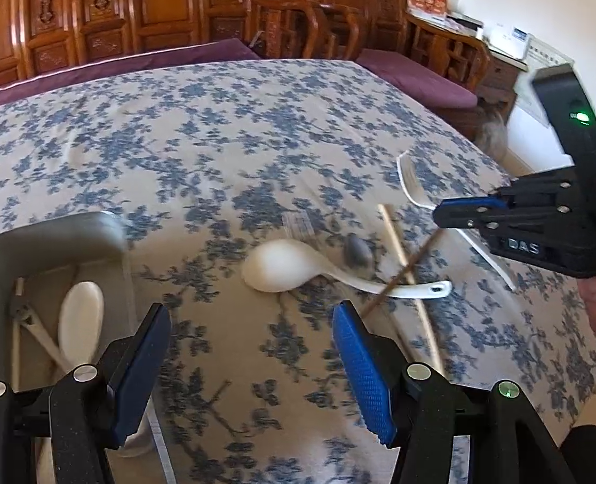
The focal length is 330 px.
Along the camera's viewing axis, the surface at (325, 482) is 16 cm out.
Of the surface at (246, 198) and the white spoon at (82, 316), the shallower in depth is the white spoon at (82, 316).
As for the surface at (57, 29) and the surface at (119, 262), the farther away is the surface at (57, 29).
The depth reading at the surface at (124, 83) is 50 cm.
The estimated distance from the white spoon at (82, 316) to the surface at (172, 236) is 11 cm.
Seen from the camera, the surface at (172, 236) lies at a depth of 27 cm.
